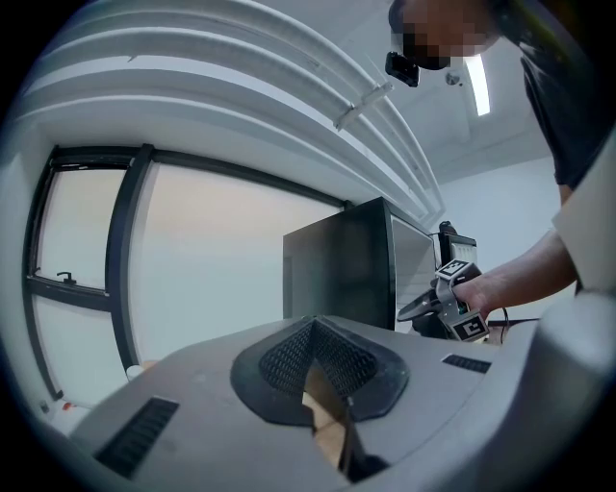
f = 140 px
Relative to the camera, the surface at (309,137) sits at a depth of 87.8 cm.
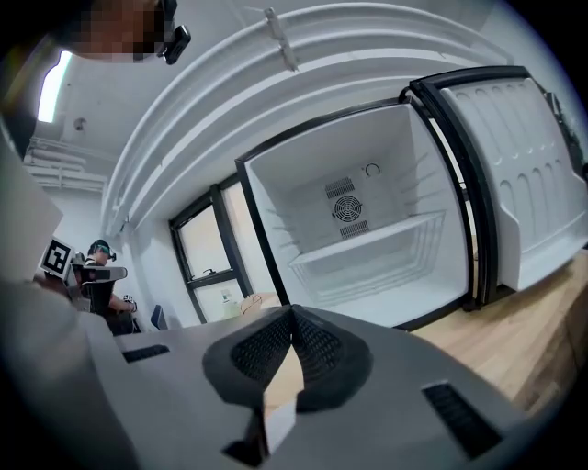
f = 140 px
Relative to the camera, the surface at (383,199) sits at a depth of 37.8 cm.
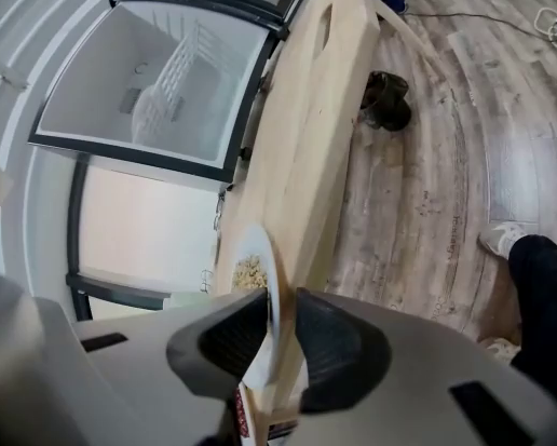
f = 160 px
Relative to the camera, the surface at (262,145) sits at a depth of 23.0 cm.
